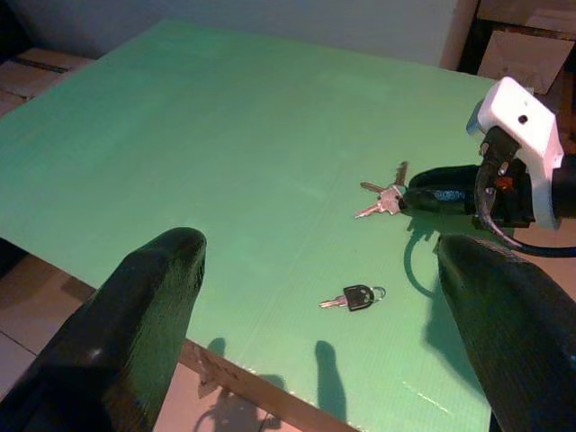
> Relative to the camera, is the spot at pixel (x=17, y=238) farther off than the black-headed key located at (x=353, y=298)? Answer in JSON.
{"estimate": true}
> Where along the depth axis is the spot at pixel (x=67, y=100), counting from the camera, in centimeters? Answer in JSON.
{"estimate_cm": 49.0}
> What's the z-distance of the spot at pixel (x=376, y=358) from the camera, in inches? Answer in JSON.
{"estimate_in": 10.6}
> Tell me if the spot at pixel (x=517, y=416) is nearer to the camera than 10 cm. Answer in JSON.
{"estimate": true}
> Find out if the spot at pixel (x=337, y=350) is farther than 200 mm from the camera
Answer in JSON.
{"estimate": true}
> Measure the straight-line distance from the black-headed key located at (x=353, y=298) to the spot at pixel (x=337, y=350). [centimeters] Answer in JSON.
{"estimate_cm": 4.3}
